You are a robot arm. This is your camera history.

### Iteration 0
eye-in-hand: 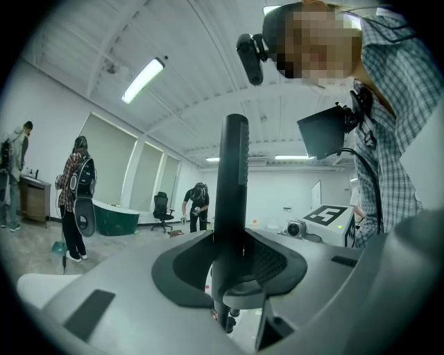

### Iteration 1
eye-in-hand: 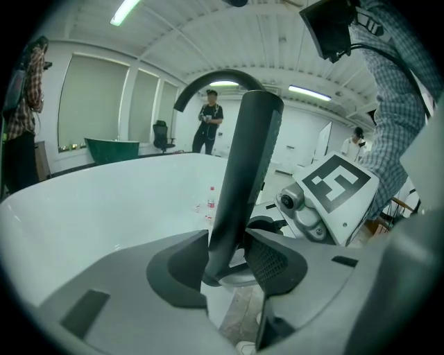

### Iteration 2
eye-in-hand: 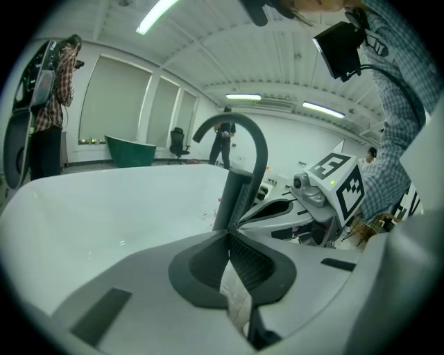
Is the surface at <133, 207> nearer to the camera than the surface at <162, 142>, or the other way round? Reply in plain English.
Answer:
The surface at <133, 207> is nearer.
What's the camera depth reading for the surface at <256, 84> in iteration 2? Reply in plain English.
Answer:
Estimated at 2.41 m.
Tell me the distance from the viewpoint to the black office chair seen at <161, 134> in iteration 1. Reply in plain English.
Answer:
Looks like 2.92 m.
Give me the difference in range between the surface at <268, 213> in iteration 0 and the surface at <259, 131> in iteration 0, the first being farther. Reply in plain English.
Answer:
1.21 m farther.
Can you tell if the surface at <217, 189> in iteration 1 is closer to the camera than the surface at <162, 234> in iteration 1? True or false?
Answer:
False
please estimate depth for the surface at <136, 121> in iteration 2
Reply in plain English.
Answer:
Close to 2.26 m.
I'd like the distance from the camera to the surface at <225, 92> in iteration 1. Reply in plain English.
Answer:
3.53 m.
